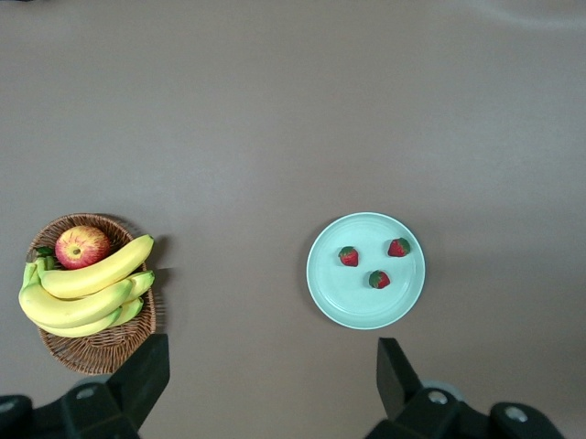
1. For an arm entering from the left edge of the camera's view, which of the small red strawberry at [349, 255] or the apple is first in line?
The apple.
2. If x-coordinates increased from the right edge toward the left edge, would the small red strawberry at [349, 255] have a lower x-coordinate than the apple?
Yes.
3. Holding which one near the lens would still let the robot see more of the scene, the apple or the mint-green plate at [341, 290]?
The apple.
